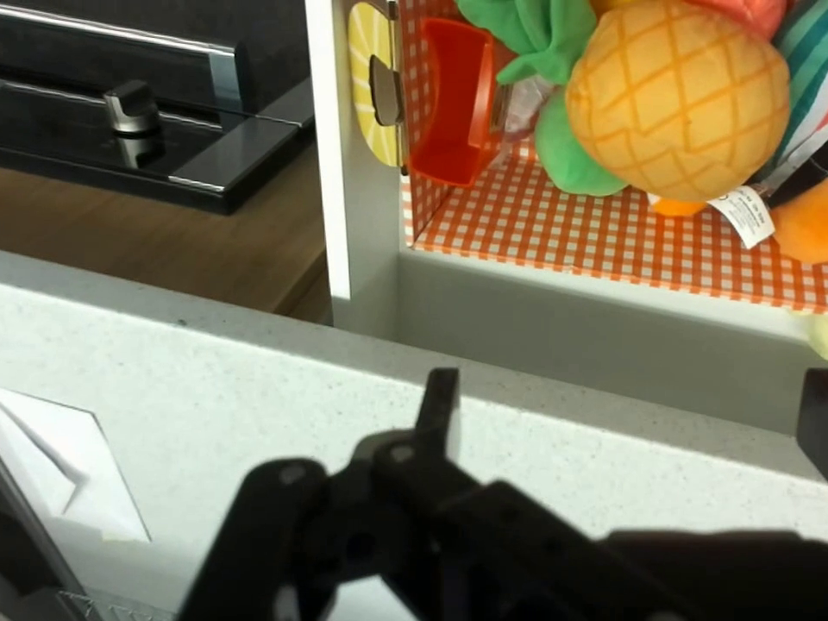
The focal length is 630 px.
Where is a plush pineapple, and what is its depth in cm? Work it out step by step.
Pixel: (677, 93)
Endpoints: (586, 48), (772, 152)
Size in the image = √((772 − 586)² + (152 − 48)²) = 213 px
Physical size ≈ 9.4 cm
Depth = focal length × physical size / size in the image = 630 × 9.4 / 213 = 27.8 cm
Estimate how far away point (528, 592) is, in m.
0.08
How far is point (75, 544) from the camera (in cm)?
56.1
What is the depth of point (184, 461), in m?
0.44
